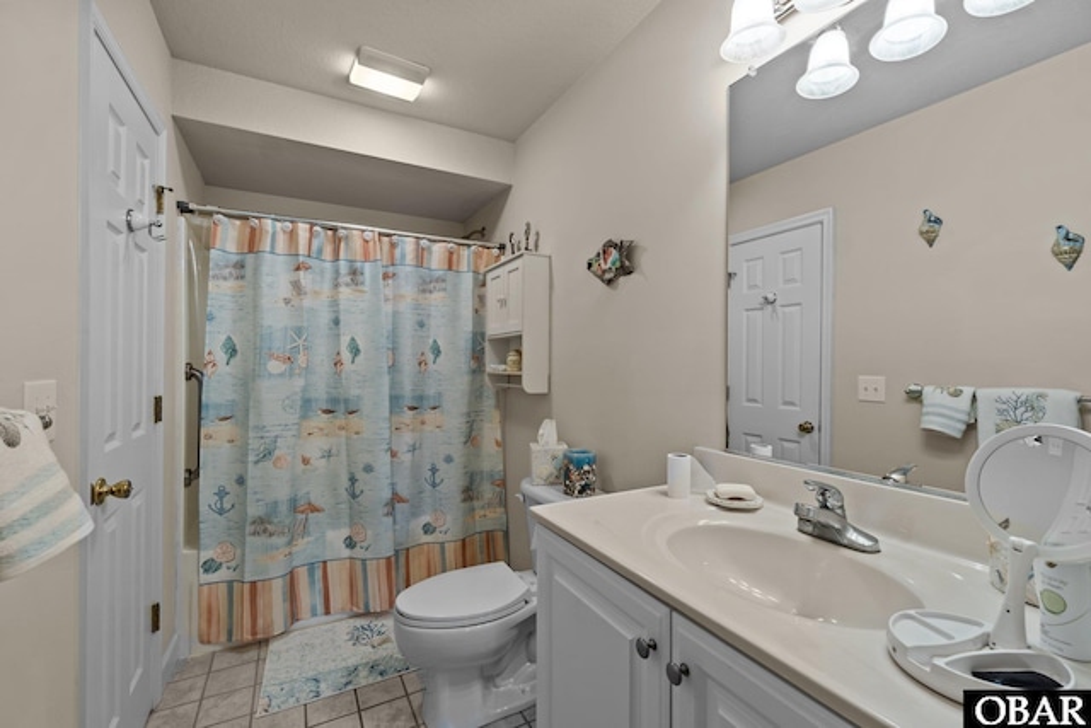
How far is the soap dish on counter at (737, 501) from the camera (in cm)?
118.8
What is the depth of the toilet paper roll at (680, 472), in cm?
129.4
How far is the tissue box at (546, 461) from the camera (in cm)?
197.3
